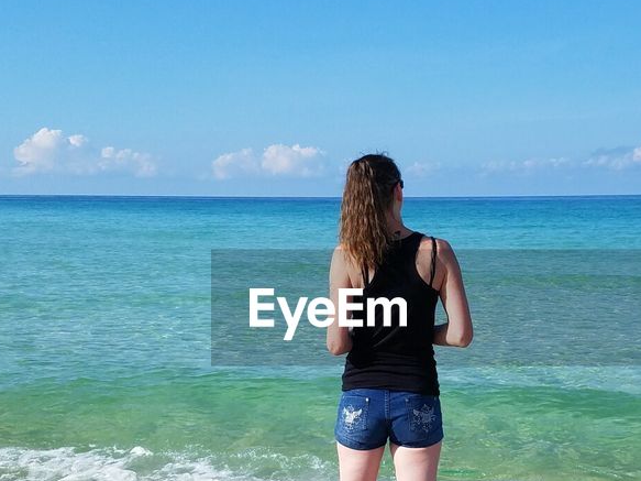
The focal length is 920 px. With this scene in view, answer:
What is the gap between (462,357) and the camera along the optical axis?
12.1m

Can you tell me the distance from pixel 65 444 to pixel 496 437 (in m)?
3.90

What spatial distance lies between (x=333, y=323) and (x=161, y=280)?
19.9 meters

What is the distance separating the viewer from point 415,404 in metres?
3.66

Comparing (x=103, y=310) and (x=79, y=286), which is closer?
(x=103, y=310)

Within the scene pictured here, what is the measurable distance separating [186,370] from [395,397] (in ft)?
26.7

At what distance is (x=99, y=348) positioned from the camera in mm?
13004

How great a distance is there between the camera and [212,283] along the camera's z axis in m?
22.9

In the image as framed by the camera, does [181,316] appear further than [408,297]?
Yes

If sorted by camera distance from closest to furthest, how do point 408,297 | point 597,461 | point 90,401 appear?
1. point 408,297
2. point 597,461
3. point 90,401

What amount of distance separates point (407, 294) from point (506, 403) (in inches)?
245

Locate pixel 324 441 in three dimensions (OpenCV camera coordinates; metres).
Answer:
(0.05, 1.84, 8.29)

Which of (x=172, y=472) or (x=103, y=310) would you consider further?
(x=103, y=310)

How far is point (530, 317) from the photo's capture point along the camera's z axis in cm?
1632

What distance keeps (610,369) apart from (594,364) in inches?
14.2

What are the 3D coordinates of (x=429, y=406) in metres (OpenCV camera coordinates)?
(0.44, 0.68, 3.68)

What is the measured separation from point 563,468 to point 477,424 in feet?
5.19

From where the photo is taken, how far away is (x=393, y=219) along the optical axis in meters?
3.68

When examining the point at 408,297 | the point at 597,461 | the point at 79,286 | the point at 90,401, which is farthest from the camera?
the point at 79,286

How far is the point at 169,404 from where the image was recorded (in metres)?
9.76

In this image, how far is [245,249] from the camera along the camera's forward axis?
38.4 meters

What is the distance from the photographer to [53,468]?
7.66 m

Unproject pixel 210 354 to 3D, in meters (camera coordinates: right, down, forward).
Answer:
(-1.47, 1.57, 12.61)
